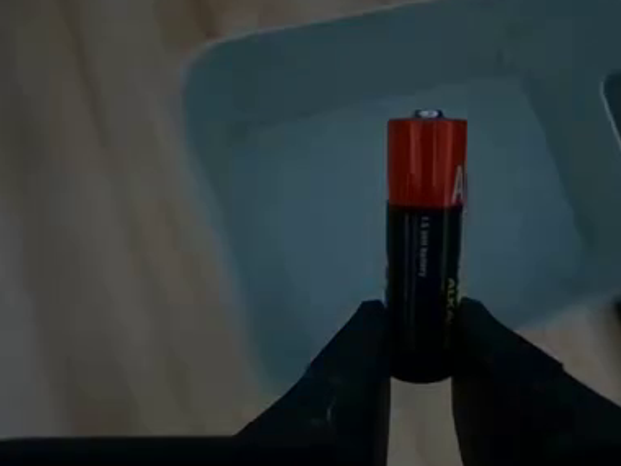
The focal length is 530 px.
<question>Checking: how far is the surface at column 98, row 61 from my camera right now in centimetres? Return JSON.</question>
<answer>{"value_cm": 26.9}</answer>
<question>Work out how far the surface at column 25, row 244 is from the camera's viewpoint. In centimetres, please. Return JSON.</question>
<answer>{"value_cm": 25.1}</answer>
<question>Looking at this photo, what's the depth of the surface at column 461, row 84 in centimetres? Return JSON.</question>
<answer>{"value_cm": 28.2}</answer>
